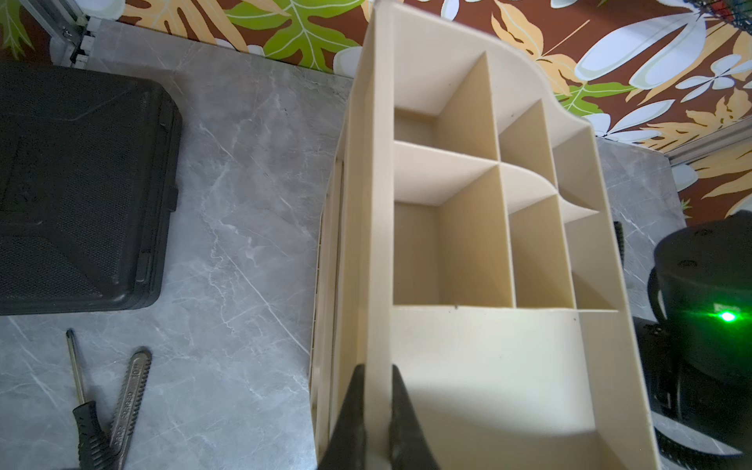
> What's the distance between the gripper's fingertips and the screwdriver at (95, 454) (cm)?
32.6 cm.
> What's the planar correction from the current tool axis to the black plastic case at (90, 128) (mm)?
Left: 284 mm / up: 56 mm.
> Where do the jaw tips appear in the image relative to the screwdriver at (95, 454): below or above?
Above.
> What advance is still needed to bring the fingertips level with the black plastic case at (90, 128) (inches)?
8.6 in.
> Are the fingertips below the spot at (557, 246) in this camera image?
Yes.
